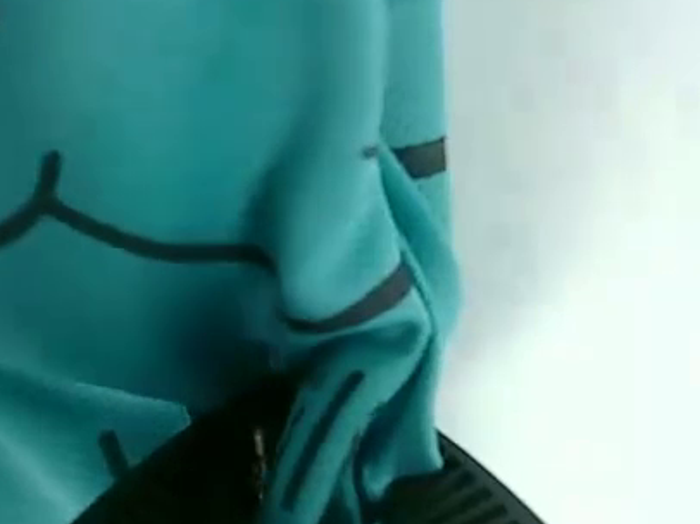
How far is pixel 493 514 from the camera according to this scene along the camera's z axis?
99 millimetres

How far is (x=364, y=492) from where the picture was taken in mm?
112

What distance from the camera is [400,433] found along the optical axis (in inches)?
4.41

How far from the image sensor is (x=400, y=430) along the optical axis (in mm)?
112

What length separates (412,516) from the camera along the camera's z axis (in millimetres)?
100

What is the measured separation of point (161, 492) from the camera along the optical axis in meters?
0.103
